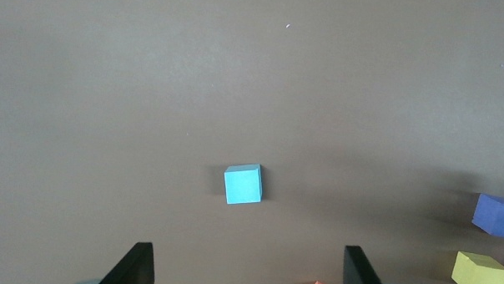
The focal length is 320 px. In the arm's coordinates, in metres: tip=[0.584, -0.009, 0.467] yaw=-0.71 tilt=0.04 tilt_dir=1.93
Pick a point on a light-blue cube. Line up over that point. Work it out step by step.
Light-blue cube: pixel (243, 184)
Going straight down, the gripper lands at: (272, 154)
Offset right in the picture ≈ -0.052 m
Offset up in the picture ≈ -0.046 m
Picture right, in the arm's axes = (cos(yaw), sin(yaw)) = (cos(-0.71), sin(-0.71)) = (0.758, -0.652)
Picture up, in the arm's axes = (-sin(yaw), cos(yaw)) = (0.652, 0.758)
Move = offset right * picture right + offset up * picture up = -0.052 * (0.758, -0.652) + (-0.046) * (0.652, 0.758) = (-0.069, -0.001) m
Target = tip + move = (0.584, -0.009) + (-0.069, -0.001) = (0.515, -0.010) m
Length of the move = sqrt((-0.069)^2 + (-0.001)^2) = 0.069 m
Lined up before the move (within 0.02 m)? 0.069 >= 0.02, so no
